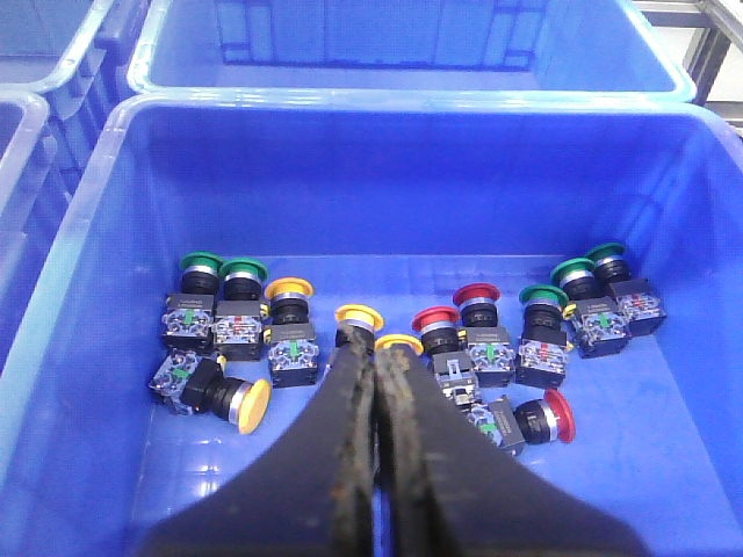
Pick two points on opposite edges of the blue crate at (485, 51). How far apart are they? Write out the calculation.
Actual span ≈ 41.9 cm
Edge pixels: (135, 53), (664, 53)
Span in the image = 664 - 135 = 529 px
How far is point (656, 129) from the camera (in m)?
0.43
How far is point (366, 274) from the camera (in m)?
0.50
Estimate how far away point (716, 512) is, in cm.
38.5
